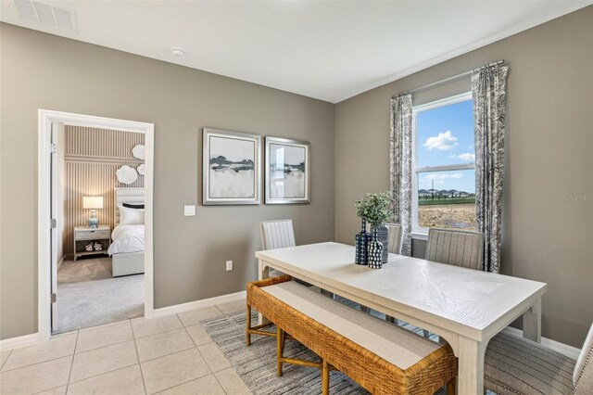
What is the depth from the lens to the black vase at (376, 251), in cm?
206.2
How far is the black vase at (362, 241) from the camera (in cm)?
213.1
